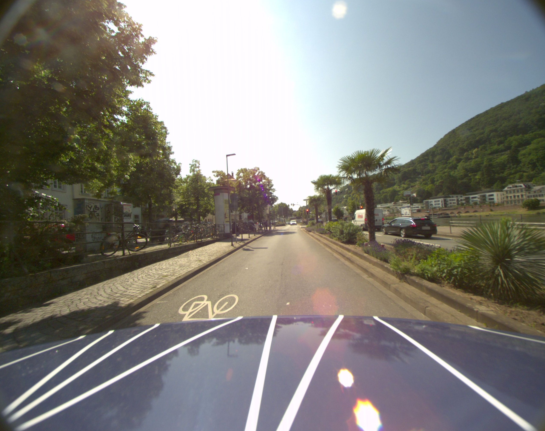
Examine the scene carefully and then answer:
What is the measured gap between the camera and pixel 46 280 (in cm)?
405

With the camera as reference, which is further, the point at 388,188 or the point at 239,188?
the point at 239,188

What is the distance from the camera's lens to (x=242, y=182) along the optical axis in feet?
82.3

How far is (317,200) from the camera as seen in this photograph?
2198 centimetres

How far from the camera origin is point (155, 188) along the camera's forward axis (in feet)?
53.0

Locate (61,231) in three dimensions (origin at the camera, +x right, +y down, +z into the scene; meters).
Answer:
(-4.92, 0.37, 4.63)

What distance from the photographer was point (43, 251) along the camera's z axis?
4.32m

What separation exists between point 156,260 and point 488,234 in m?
9.04

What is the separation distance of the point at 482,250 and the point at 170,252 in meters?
9.20

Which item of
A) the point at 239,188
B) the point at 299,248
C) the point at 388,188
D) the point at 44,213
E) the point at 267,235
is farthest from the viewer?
the point at 239,188

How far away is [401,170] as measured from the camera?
6.93 m

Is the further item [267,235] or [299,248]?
[267,235]

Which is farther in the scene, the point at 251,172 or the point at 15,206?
the point at 251,172

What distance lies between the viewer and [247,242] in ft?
45.1

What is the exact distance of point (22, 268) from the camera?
13.2ft

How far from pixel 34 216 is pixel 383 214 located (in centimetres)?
2375

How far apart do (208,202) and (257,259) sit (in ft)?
64.2

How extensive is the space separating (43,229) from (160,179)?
485 inches

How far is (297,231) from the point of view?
27565mm

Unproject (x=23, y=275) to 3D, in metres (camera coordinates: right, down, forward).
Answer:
(-4.98, 1.21, 3.98)

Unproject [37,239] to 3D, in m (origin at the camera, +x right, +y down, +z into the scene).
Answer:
(-5.06, 0.53, 4.29)

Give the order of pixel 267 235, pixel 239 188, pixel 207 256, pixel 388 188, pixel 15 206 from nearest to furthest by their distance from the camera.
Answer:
pixel 15 206
pixel 388 188
pixel 207 256
pixel 267 235
pixel 239 188

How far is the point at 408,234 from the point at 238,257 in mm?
11897
